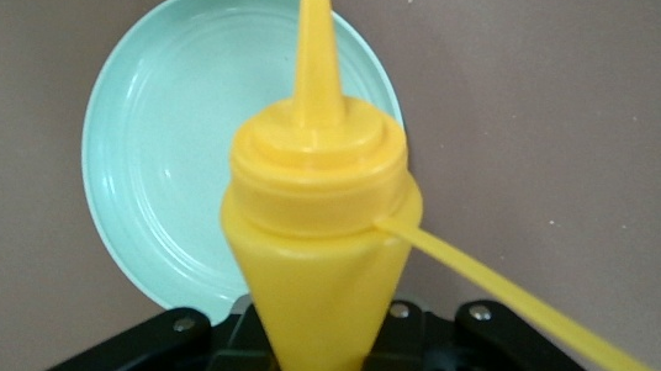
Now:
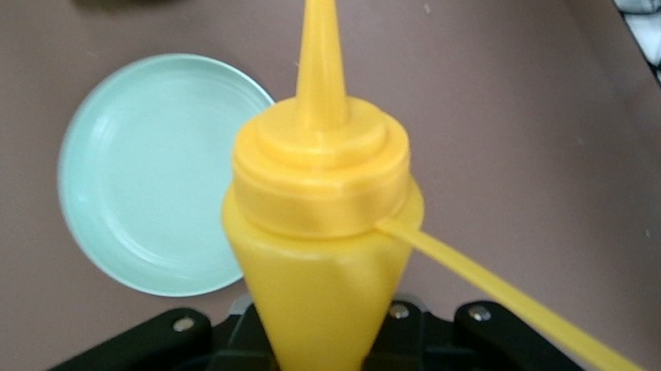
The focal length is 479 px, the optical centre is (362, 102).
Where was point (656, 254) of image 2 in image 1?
out of view
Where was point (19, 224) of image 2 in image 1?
[41, 207]
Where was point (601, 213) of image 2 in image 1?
out of view
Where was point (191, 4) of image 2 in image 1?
out of view
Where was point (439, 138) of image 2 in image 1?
[638, 119]
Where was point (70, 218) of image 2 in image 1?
[92, 207]
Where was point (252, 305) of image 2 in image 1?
on the gripper
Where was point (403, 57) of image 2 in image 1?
out of view
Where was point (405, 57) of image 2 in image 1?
out of view
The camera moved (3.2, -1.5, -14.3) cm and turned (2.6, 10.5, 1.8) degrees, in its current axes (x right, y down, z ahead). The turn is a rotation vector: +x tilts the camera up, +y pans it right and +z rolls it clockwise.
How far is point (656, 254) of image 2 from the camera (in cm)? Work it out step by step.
In image 1: out of view, so can't triangulate
Estimated depth ≈ 41.0 cm
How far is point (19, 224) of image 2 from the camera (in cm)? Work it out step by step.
In image 1: (41, 207)
Lens distortion: small
With the camera's turn undone = (41, 207) rotated by (-2.6, -10.5, -1.8) degrees = (-107, 263)
Parallax in x = -107 − 19 = -126 px
Pixels from centre = -107 − 362 = -469 px
Depth = (focal length × move right − pixels from centre × move ahead) / parallax = (479 × 3.2 − (-469) × (-14.3)) / (-126) = (1532.8 − 6706.7) / (-126) = -5173.9 / (-126) = 41.1 cm
